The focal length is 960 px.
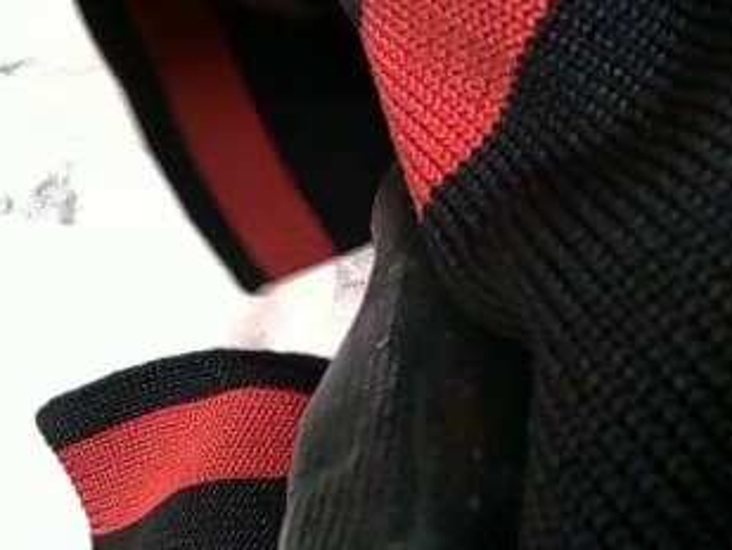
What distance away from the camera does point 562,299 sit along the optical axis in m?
0.06

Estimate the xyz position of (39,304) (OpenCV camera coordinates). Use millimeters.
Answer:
(-336, 30, 1007)

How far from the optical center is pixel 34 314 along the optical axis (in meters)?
1.00

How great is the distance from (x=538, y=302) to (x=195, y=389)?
0.06m

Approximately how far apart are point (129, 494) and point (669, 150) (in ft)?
0.24

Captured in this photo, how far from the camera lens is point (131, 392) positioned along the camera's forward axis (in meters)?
0.11

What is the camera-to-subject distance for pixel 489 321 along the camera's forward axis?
0.196 ft

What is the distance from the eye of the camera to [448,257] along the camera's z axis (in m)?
0.06

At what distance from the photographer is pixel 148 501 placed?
0.10m

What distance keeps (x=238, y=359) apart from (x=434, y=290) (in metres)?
0.05

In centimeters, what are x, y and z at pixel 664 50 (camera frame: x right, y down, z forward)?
(1.7, -1.3, 5.3)

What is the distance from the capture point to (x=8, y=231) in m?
1.05

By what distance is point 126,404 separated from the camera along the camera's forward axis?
108 mm

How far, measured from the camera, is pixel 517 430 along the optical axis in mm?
57

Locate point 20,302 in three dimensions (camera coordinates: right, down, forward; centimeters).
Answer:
(-35.7, 2.7, 101.2)
